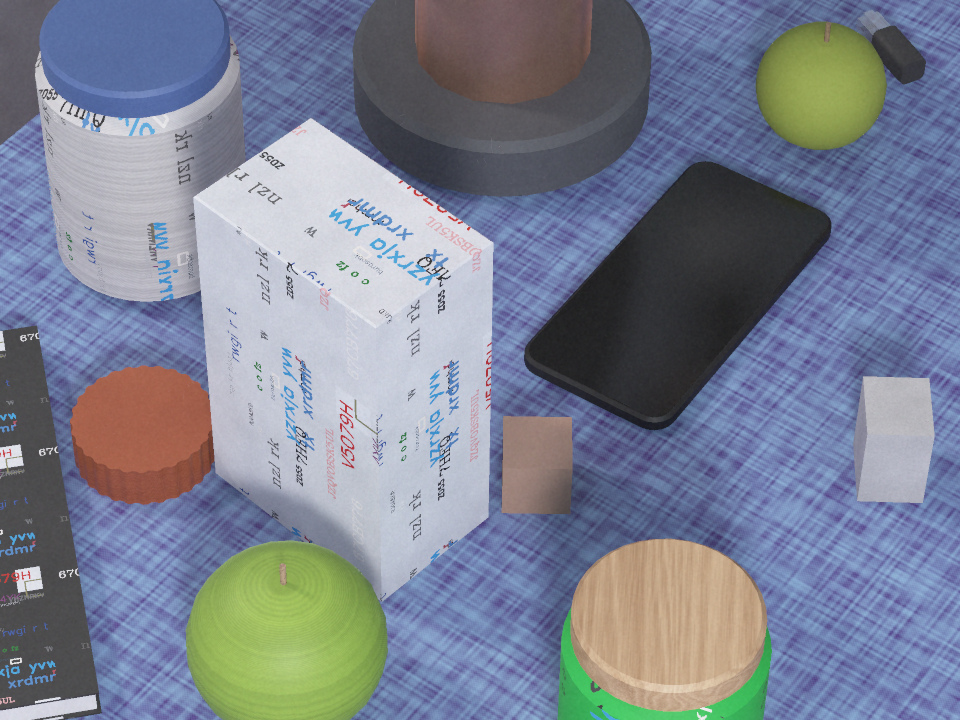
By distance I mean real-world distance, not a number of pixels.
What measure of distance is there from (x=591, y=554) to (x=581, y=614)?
0.17m

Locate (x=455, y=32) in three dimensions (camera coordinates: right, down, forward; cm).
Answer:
(-1.1, -14.8, 139.6)

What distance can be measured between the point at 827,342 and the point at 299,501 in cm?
25.7

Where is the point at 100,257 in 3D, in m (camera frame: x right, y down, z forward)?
(-0.167, -0.045, 1.356)

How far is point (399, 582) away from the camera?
1.26 m

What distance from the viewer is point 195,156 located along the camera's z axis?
131.7cm

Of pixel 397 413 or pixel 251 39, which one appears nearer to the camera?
pixel 397 413

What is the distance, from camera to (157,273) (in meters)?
1.36

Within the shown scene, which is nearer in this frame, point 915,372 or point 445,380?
point 445,380

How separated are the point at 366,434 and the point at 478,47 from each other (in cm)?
26.7

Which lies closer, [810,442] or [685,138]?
[810,442]

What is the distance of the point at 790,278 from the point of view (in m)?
1.38

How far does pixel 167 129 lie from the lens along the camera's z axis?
129.9 cm

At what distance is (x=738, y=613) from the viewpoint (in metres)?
1.12

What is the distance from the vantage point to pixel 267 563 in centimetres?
118.6

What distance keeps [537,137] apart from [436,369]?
23.8cm

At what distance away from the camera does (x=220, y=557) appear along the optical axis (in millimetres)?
1279

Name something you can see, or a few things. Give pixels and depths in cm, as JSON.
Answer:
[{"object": "block", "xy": [893, 439], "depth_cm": 127.4}, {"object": "jar", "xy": [136, 136], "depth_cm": 129.7}]
